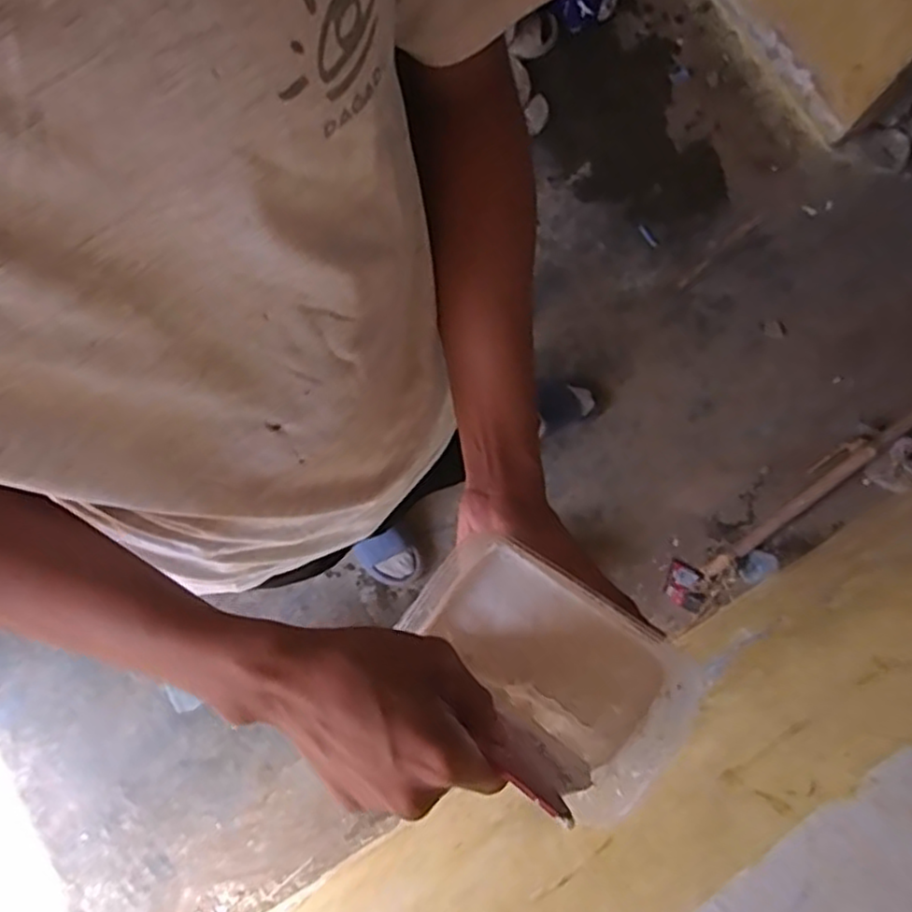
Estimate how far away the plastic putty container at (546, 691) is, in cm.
44.7
